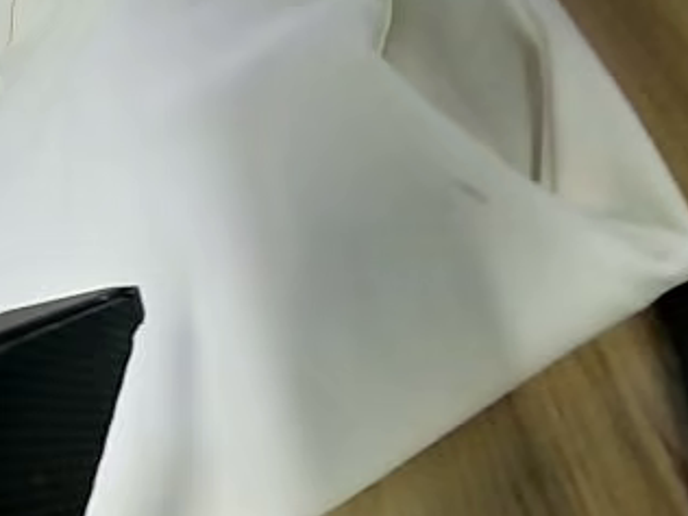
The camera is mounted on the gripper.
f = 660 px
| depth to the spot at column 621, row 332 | 98 mm. |
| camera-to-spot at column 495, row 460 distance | 103 mm. |
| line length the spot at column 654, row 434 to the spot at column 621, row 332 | 15 mm. |
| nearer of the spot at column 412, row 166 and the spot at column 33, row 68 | The spot at column 412, row 166. |
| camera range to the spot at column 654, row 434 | 93 mm. |
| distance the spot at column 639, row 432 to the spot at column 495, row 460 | 22 mm. |
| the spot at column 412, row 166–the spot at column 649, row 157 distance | 40 mm. |
